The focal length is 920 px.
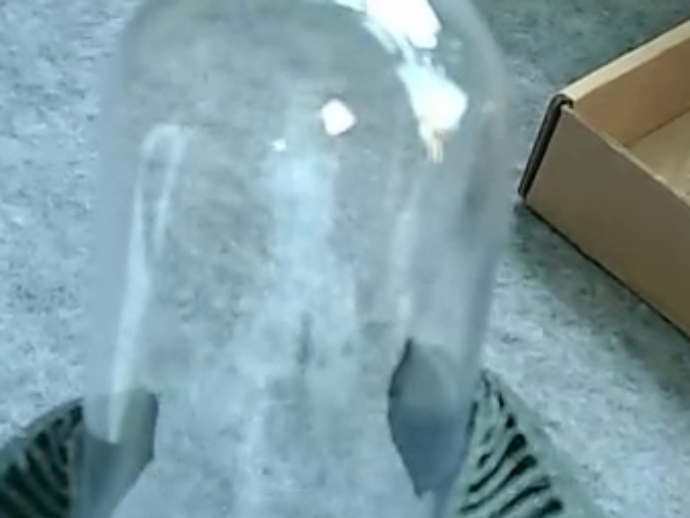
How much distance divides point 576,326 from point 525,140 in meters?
0.080

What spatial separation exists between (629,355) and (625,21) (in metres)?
0.174

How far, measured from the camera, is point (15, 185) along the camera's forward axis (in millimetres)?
267

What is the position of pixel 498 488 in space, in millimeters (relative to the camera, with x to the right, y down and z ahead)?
(16, 25, 102)

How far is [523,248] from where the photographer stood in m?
0.281

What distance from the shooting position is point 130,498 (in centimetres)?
10.9

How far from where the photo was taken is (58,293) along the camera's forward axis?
0.244 metres

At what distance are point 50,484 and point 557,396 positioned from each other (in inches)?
6.68

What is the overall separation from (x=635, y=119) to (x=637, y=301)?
0.066 meters

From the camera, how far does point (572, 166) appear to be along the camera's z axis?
0.266m

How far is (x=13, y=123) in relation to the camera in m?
0.285

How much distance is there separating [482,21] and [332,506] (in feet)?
0.937

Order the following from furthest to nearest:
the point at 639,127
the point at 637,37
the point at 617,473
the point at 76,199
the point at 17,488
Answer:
the point at 637,37 → the point at 639,127 → the point at 76,199 → the point at 617,473 → the point at 17,488

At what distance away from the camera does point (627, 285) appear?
0.890 feet

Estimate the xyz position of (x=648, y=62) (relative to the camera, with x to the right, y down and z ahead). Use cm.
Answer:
(9.1, -5.9, 28.1)

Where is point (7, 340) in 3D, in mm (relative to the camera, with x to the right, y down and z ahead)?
(-86, 21, 232)

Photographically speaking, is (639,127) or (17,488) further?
(639,127)

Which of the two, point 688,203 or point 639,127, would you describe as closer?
point 688,203

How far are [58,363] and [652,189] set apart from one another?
16.0 cm

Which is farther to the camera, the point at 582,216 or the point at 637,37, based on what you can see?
the point at 637,37

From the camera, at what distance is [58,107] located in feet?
0.959

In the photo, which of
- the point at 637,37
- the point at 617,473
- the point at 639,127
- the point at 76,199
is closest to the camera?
the point at 617,473

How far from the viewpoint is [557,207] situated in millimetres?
279
